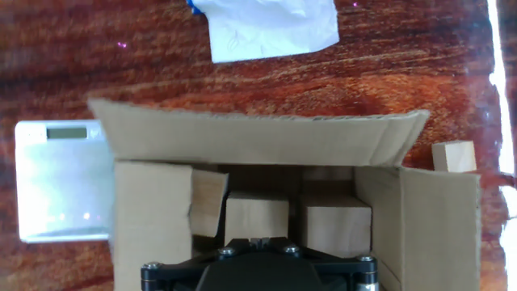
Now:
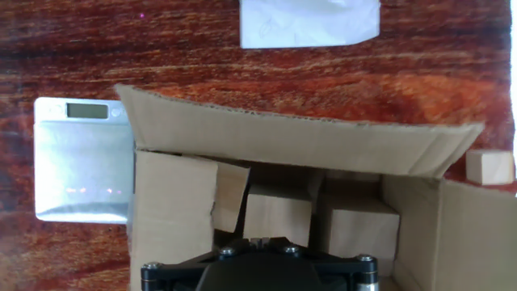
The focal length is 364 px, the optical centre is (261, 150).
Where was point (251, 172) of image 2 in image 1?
[230, 179]
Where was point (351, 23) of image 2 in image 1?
[313, 32]
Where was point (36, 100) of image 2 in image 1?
[16, 125]
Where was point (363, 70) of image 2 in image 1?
[328, 75]
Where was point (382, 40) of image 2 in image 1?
[343, 45]
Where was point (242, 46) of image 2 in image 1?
[213, 61]
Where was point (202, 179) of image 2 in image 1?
[177, 184]
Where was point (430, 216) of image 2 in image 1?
[396, 203]
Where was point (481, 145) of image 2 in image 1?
[445, 137]
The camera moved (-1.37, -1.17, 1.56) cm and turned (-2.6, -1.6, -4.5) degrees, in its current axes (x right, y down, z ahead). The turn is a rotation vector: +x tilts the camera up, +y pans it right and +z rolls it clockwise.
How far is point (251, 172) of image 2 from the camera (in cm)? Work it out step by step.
Same point in image 1: (230, 179)
Lens distortion: small
Corrected for the turn = (230, 179) rotated by (2.6, 1.6, 4.5) degrees = (239, 160)
Disparity in x = 239 - 251 = -12 px
Pixels from centre = 239 - 261 = -22 px
Depth = (focal length * move right - pixels from centre * move ahead) / disparity = (364 * (-1.37) - (-22) * 1.56) / (-12) = (-498.68 - (-34.32)) / (-12) = -464.36 / (-12) = 38.7 cm
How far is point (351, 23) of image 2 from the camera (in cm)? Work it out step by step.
Same point in image 1: (313, 32)
Lens distortion: small
Corrected for the turn = (313, 32) rotated by (2.6, 1.6, 4.5) degrees = (334, 18)
Disparity in x = 334 - 351 = -17 px
Pixels from centre = 334 - 261 = 73 px
Depth = (focal length * move right - pixels from centre * move ahead) / disparity = (364 * (-1.37) - 73 * 1.56) / (-17) = (-498.68 - 113.88) / (-17) = -612.56 / (-17) = 36.0 cm
